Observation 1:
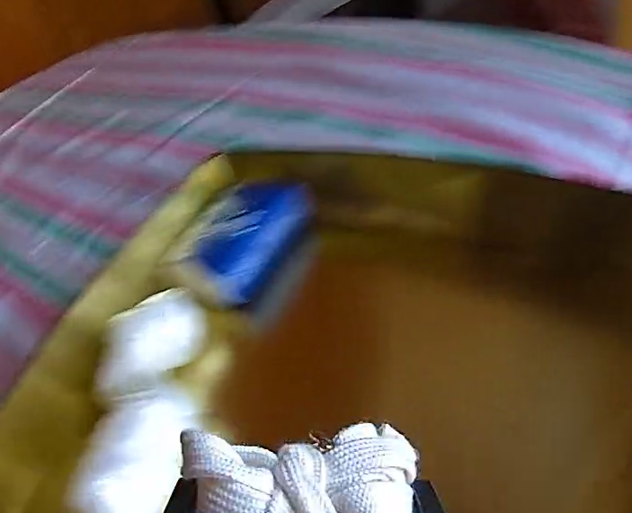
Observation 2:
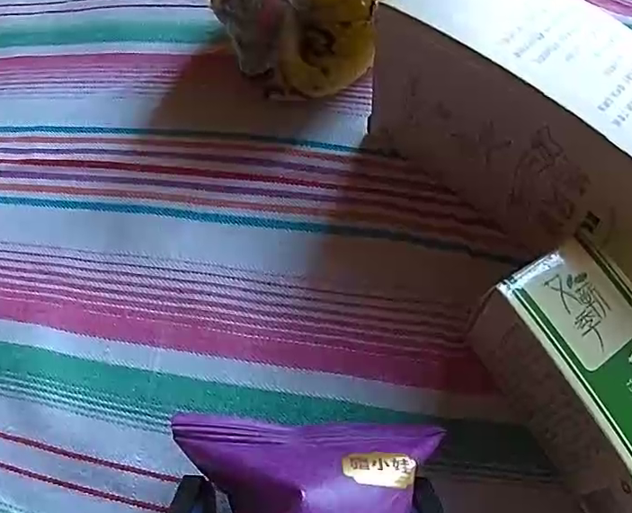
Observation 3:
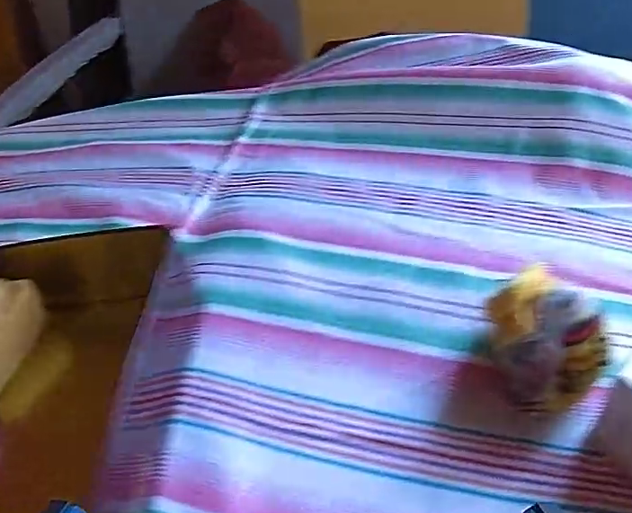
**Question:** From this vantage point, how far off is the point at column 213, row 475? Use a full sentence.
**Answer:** The distance from the camera to the point at column 213, row 475 is 23.0 cm.

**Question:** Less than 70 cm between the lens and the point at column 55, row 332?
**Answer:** yes

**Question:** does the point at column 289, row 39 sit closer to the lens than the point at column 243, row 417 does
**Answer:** no

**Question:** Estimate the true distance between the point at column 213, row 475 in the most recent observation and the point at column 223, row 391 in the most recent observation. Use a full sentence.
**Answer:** The direct distance between the point at column 213, row 475 in the most recent observation and the point at column 223, row 391 in the most recent observation works out to 4.7 cm.

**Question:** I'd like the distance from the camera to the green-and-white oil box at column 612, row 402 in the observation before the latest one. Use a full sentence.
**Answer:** The camera sees the green-and-white oil box at column 612, row 402 in the observation before the latest one at a depth of 9.6 cm.

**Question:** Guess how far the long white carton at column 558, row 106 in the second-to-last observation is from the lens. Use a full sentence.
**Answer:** The photo places the long white carton at column 558, row 106 in the second-to-last observation at a depth of 10.8 cm.

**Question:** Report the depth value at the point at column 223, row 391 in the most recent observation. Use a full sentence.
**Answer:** The depth of the point at column 223, row 391 in the most recent observation is 26.7 cm.

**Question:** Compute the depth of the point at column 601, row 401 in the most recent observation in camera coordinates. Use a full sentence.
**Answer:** In camera coordinates, the point at column 601, row 401 in the most recent observation has a depth of 24.1 cm.

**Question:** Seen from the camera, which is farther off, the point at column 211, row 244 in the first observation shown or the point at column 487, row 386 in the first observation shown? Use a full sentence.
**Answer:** Of the point at column 211, row 244 in the first observation shown and the point at column 487, row 386 in the first observation shown, the one with the larger depth is the point at column 211, row 244 in the first observation shown.

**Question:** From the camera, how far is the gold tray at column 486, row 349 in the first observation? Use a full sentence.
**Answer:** The camera sees the gold tray at column 486, row 349 in the first observation at a depth of 23.8 cm.

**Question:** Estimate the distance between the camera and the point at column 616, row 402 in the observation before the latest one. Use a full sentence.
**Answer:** From the lens, the point at column 616, row 402 in the observation before the latest one is about 9.6 cm away.

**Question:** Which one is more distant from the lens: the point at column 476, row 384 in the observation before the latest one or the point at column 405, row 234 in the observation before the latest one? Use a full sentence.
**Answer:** Between the point at column 405, row 234 in the observation before the latest one and the point at column 476, row 384 in the observation before the latest one, the one that lies farther from the camera is the point at column 405, row 234 in the observation before the latest one.

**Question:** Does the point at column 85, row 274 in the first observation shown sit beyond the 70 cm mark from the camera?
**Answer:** no

